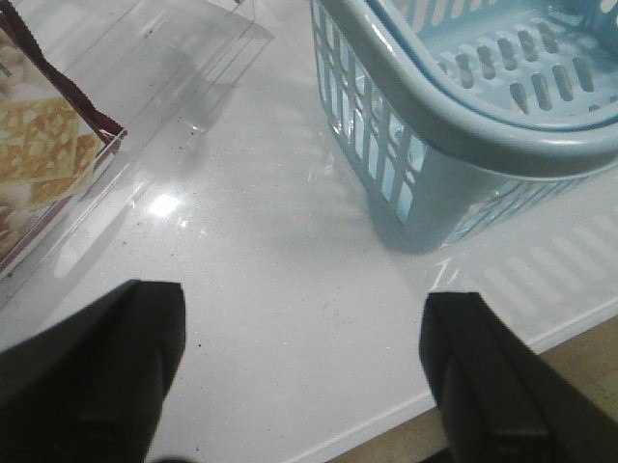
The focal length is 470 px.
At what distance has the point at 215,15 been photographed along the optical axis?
1.472ft

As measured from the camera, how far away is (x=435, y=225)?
0.288 metres

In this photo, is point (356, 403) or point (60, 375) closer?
point (60, 375)

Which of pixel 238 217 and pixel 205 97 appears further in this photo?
pixel 205 97

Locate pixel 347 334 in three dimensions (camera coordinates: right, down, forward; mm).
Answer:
(25, 83, 316)

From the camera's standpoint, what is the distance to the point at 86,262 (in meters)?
0.339

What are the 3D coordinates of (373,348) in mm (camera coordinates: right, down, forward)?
(42, 91, 312)

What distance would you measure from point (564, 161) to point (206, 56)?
0.340 metres

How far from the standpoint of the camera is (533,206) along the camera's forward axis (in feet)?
1.164

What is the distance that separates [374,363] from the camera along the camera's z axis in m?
0.308

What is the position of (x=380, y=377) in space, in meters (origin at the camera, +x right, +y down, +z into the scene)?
(0.045, 0.107, 0.304)

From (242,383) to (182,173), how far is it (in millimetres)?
166

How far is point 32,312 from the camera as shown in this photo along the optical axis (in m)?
0.322

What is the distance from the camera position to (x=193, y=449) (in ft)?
0.938

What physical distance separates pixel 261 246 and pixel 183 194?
0.245 ft

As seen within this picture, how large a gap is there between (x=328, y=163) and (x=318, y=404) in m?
0.177

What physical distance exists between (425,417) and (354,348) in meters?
0.058

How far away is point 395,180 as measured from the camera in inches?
11.39

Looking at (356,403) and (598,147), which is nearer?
(598,147)

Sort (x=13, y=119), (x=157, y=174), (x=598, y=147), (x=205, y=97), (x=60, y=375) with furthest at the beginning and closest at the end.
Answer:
(x=205, y=97)
(x=157, y=174)
(x=13, y=119)
(x=598, y=147)
(x=60, y=375)

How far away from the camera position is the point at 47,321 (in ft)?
1.048

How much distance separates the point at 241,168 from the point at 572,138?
0.838 ft

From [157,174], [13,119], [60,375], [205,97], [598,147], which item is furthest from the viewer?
[205,97]
